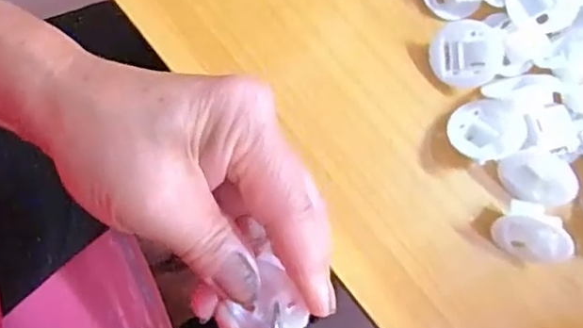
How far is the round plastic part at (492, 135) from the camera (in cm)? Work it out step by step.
Opposite edges: (445, 131), (528, 131)
Real size ≈ 4.0 cm
Size in pixels = 528 - 445 = 83 px
Focal length ≈ 610 px
Distance = focal length * real size / size in pixels = 610 * 4.0 / 83 = 29.4 cm
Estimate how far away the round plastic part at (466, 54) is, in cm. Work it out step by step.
Opposite edges: (428, 54), (504, 54)
Real size ≈ 3.8 cm
Size in pixels = 504 - 428 = 76 px
Distance = focal length * real size / size in pixels = 610 * 3.8 / 76 = 30.5 cm
